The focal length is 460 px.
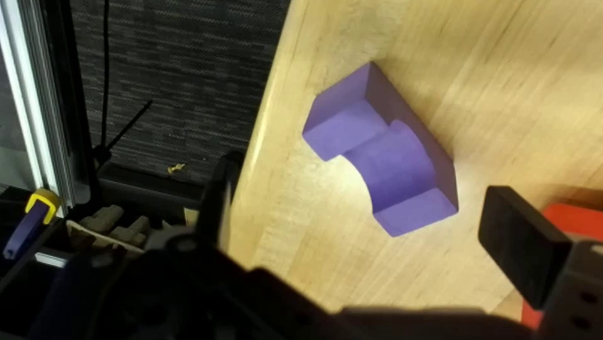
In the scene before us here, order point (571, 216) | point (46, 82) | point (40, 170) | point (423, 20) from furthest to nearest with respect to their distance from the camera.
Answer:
1. point (40, 170)
2. point (46, 82)
3. point (571, 216)
4. point (423, 20)

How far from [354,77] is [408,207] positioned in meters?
0.068

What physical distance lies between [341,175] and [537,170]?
0.102 metres

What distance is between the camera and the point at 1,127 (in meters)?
0.442

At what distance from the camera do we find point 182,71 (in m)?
1.403

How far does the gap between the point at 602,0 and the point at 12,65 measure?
1.306ft

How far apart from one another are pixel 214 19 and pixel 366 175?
1.155 meters

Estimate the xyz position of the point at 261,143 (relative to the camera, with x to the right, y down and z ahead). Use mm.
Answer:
(-24, -16, 275)

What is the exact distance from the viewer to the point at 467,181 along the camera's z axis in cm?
26.0

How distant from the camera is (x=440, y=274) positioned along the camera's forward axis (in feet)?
1.016

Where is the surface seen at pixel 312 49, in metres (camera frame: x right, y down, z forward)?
(0.006, -0.061, 0.231)

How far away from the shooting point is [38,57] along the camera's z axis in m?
0.365

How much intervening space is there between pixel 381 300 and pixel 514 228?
0.681 ft

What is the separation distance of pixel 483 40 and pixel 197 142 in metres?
1.412

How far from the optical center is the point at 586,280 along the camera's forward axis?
4.08 inches

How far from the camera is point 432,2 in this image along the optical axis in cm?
20.7

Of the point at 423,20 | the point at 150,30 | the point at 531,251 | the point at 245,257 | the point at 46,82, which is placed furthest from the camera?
the point at 150,30

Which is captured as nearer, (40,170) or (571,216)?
(571,216)

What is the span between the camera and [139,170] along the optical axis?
1.681 meters

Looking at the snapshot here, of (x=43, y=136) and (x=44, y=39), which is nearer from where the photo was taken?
(x=44, y=39)

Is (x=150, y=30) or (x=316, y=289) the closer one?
(x=316, y=289)

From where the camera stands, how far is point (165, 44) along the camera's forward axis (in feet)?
4.466

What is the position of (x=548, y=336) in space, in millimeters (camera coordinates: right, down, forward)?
(42, 29, 84)
